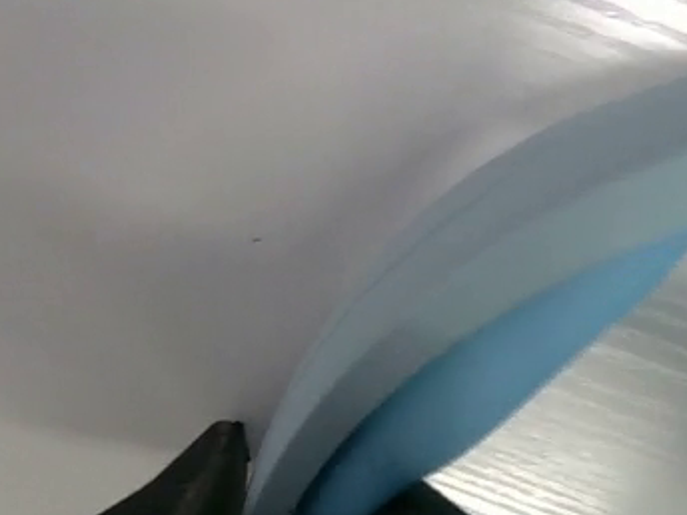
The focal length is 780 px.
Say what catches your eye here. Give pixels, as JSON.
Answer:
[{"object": "headphones", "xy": [620, 158]}]

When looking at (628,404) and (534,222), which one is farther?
(628,404)

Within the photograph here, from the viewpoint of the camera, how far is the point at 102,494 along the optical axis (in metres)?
0.147

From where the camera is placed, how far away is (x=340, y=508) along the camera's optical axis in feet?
0.326

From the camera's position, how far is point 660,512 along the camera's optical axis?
14.5 centimetres

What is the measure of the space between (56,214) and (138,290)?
1.9 cm

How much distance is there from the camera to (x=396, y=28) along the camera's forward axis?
12.7 cm

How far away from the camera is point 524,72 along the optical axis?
0.128 metres

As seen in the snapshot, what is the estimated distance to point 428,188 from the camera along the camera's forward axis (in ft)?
0.435

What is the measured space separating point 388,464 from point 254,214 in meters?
0.052

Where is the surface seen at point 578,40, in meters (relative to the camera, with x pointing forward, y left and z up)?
(0.127, -0.037, 0.033)

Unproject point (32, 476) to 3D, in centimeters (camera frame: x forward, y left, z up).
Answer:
(14.6, 6.0, -4.2)

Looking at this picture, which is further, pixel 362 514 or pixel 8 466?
pixel 8 466

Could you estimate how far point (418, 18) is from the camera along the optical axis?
0.127m

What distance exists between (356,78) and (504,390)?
0.055 metres

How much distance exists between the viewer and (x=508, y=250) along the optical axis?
0.276ft

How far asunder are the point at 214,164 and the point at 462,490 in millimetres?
75
